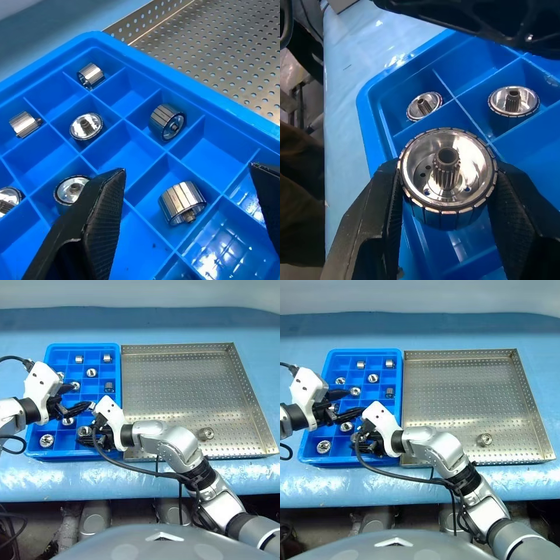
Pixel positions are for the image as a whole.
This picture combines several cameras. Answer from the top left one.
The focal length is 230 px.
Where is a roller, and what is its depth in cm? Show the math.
Pixel: (181, 202)
Edges: (164, 213), (201, 194)
Apparent span = sqrt((201 - 164)**2 + (213 - 194)**2) = 42 px
Actual span ~ 3.2 cm
Depth = focal length * actual span / apparent span = 230 * 3.2 / 42 = 17.5 cm
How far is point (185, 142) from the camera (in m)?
0.209
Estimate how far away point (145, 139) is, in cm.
20.7
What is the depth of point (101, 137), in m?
0.209
